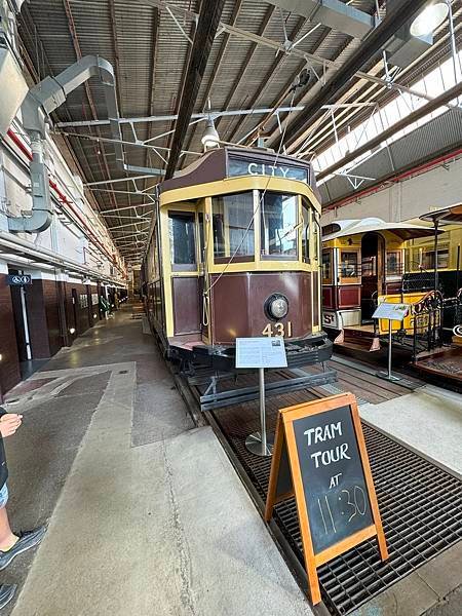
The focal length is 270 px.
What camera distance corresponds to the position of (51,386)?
4742mm

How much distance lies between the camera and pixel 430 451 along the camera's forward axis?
2512 mm

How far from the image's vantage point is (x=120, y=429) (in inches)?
124

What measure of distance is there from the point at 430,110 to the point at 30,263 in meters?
8.85

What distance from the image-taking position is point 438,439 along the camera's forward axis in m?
2.68

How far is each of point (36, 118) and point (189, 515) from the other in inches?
224

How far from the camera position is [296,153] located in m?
9.02

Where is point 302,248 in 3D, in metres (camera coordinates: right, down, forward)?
(0.91, -0.75, 3.41)

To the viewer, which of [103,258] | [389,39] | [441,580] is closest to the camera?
[441,580]

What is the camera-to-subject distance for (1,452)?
1493mm

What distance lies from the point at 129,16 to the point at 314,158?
7663 millimetres

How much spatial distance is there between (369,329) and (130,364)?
5.38 meters

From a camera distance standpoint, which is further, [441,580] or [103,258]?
[103,258]

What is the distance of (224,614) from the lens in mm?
1310

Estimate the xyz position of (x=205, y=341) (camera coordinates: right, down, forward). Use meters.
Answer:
(-0.33, 0.44, 3.57)

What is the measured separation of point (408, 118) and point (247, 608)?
27.5 feet

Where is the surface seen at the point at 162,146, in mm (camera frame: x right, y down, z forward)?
(-2112, -5001, 8305)

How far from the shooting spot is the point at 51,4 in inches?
152

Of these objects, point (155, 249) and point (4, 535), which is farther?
point (155, 249)

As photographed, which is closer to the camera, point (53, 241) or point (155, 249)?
point (155, 249)

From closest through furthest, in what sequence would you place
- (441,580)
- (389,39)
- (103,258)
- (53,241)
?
(441,580)
(389,39)
(53,241)
(103,258)

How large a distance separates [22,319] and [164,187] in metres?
5.29

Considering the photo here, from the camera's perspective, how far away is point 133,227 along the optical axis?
68.3 ft
